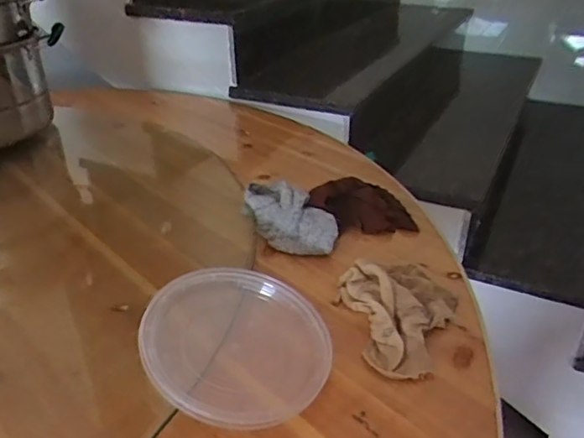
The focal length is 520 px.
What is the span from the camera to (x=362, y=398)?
18.29 inches

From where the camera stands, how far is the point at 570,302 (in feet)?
3.40

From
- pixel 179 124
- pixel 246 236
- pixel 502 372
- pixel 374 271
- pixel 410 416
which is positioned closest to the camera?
pixel 410 416

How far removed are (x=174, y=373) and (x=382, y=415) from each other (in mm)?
180

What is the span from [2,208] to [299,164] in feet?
1.63

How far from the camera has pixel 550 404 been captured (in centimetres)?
115.9

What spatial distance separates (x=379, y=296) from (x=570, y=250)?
822 millimetres

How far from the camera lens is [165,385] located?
42.7 cm

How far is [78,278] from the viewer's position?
0.59 m

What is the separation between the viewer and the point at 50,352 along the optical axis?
0.51 metres

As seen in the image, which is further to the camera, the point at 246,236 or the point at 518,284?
the point at 518,284

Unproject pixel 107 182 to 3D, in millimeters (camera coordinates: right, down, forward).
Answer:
(-285, -56, 807)

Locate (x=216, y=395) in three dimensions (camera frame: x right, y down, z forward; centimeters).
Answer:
(-6.3, 14.7, 43.6)

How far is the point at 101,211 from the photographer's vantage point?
74.8 cm

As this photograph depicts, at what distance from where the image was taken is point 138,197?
0.76 meters

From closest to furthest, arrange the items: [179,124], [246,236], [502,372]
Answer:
1. [246,236]
2. [179,124]
3. [502,372]

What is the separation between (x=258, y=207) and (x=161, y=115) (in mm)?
460

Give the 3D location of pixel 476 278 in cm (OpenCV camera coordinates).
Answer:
(38.9, 12.7, 110.3)

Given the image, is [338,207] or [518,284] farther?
[518,284]

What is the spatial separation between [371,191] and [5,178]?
597 millimetres

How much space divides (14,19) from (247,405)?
0.75 metres

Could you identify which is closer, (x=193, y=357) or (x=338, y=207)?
(x=193, y=357)

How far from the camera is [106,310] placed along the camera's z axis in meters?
0.56
